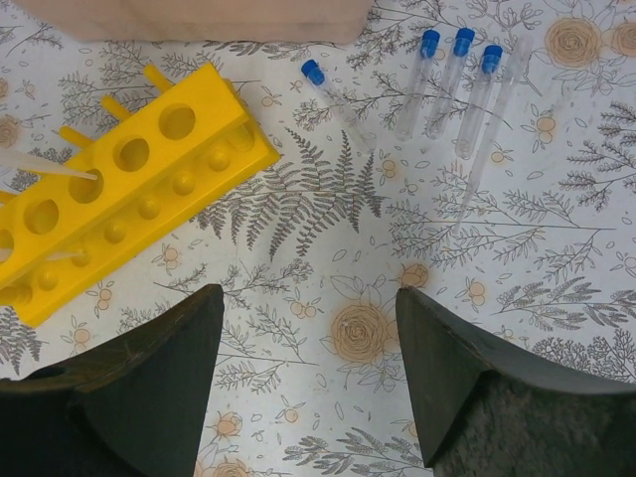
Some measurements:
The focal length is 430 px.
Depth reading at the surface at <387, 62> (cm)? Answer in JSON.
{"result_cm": 33.0}

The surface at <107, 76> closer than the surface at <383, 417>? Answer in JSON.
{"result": false}

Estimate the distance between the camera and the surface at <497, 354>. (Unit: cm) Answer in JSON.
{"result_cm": 8.8}

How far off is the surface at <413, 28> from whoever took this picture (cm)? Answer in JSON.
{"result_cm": 33.1}

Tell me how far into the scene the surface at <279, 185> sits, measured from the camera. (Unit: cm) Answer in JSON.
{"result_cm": 32.7}

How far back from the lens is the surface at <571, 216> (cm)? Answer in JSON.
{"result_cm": 30.6}

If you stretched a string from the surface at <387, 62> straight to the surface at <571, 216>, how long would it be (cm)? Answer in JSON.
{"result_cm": 17.6}

